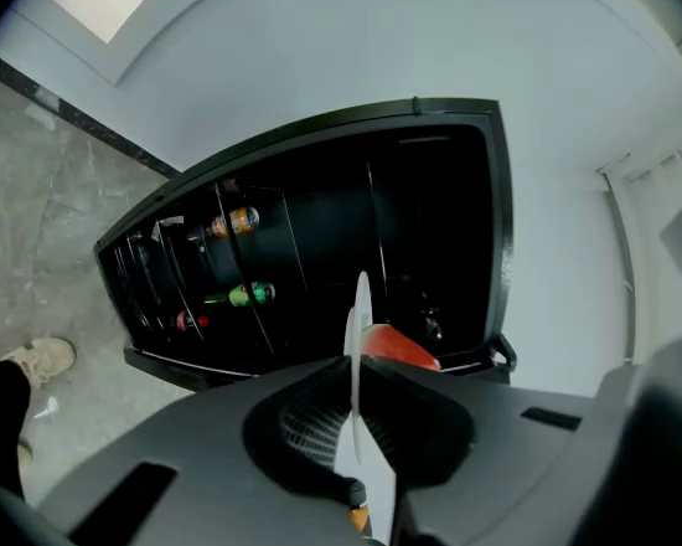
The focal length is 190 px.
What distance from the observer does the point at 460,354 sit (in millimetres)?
243

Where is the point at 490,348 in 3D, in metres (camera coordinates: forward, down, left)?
(0.230, 0.120, -0.230)

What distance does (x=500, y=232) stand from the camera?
0.180m

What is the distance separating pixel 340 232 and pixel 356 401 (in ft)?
1.370

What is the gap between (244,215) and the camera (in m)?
0.451

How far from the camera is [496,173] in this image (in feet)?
0.517

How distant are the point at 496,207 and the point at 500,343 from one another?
205mm

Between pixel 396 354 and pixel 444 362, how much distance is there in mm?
175

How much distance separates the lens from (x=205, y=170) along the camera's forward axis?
228 mm

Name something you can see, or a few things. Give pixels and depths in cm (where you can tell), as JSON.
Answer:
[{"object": "watermelon", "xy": [399, 345], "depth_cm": 14.0}, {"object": "plate", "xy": [357, 329]}]

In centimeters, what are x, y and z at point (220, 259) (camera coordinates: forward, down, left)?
(53.8, -3.9, 38.1)

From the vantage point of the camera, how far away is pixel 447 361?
24.4cm

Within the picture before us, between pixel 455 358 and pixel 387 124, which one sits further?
pixel 455 358

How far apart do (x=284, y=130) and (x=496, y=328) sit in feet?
1.326

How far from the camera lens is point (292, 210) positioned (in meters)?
0.472

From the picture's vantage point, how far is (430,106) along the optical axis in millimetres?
155
